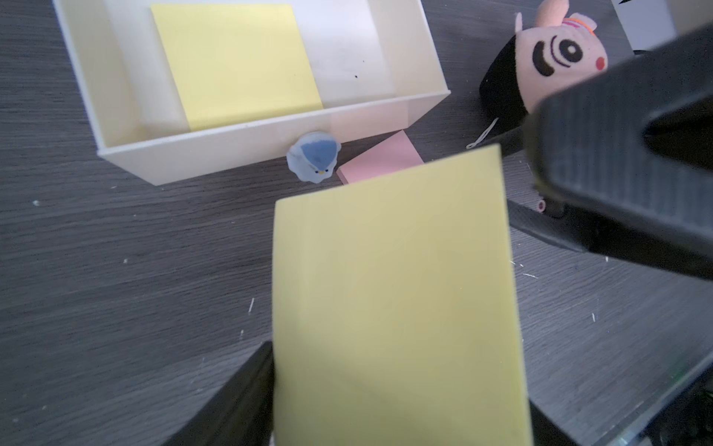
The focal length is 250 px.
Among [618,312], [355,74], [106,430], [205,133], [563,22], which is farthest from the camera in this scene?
[618,312]

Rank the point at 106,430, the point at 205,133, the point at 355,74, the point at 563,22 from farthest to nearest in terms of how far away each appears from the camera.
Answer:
the point at 563,22 > the point at 355,74 > the point at 106,430 > the point at 205,133

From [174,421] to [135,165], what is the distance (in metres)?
0.140

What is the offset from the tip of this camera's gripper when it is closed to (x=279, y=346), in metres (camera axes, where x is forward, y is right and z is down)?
(-0.022, -0.024, -0.014)

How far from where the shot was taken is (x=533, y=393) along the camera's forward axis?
9.15 inches

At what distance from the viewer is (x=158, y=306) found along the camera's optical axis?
0.513ft

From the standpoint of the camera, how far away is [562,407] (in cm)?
24.0

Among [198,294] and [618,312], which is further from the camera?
[618,312]

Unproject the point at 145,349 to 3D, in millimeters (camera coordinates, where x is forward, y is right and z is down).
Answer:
(150, -131, 76)

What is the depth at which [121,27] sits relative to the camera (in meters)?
0.138

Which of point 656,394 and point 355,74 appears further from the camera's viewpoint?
point 656,394

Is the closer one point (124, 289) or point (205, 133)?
point (205, 133)

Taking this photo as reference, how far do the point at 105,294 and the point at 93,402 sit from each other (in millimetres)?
54

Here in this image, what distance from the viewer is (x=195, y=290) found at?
6.48 inches

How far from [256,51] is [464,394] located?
20.6cm

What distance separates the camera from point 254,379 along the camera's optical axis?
2.89 inches

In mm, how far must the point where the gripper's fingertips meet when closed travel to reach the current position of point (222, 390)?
47

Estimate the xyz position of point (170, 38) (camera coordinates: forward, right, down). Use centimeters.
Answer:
(15.7, -12.2, -10.5)

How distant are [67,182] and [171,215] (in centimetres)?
6.0

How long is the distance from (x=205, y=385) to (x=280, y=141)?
5.92 inches

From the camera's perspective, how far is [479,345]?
0.158ft

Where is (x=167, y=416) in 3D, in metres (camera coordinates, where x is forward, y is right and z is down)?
(0.146, -0.115, 0.111)

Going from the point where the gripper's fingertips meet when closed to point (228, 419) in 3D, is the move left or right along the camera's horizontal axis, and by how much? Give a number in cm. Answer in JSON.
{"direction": "left", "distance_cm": 3.3}

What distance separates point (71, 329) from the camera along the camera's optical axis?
0.141 meters

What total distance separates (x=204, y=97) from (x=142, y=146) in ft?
0.257

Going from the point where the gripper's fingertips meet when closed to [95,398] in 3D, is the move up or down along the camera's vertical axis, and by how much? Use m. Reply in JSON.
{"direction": "down", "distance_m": 0.045}

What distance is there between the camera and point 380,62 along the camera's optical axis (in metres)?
0.237
